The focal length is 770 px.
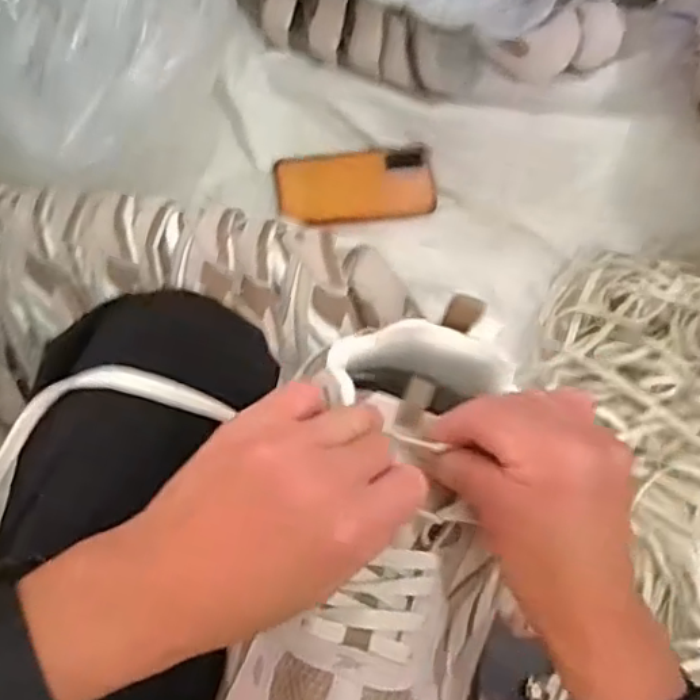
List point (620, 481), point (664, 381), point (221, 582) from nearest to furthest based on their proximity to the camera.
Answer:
point (221, 582), point (620, 481), point (664, 381)

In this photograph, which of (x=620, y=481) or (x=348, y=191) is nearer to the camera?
(x=620, y=481)

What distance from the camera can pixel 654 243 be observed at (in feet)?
2.624

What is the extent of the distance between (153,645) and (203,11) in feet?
1.925

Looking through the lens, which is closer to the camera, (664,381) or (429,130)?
(664,381)

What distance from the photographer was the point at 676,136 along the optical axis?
0.804m

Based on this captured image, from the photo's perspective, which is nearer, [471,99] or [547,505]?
[547,505]

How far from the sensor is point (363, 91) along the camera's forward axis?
2.801 feet

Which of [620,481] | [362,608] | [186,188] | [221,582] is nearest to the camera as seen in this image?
[221,582]

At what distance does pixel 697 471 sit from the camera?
712 millimetres

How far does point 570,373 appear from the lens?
2.464ft

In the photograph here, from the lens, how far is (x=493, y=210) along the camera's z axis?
0.832 metres

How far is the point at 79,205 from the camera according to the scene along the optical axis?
2.162ft

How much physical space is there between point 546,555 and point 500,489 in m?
0.030

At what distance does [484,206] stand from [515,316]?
0.131 meters

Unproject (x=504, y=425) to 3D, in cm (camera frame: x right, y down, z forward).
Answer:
(6.1, 3.1, 31.1)

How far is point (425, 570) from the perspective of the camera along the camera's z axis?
0.336 meters

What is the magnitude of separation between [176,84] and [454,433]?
488mm

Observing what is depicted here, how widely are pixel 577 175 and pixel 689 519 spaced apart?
359 mm

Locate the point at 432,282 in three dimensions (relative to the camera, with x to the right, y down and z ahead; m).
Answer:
(0.082, -0.067, 0.799)

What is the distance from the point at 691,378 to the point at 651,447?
0.075m

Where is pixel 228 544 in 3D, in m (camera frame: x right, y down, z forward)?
(-0.042, 0.067, 0.259)

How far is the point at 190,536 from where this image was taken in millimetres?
259
